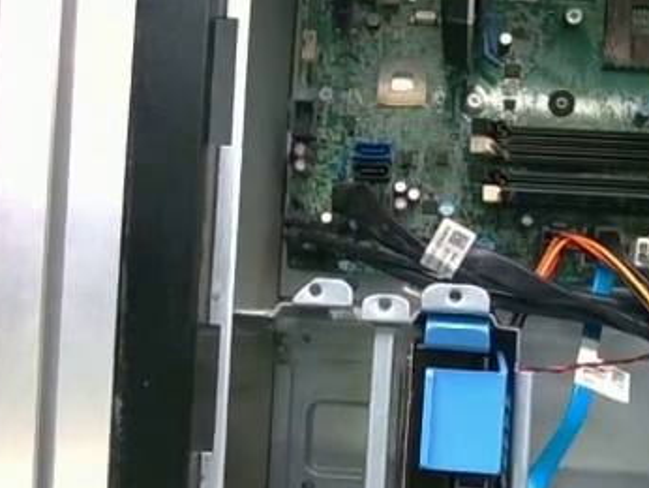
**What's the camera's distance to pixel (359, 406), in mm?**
343 mm

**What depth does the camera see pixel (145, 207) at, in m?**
0.187 m

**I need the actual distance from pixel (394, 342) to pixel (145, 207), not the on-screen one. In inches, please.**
2.8 in

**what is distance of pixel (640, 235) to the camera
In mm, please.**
307 mm

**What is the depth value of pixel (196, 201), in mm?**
186 mm

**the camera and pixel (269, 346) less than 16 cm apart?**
no

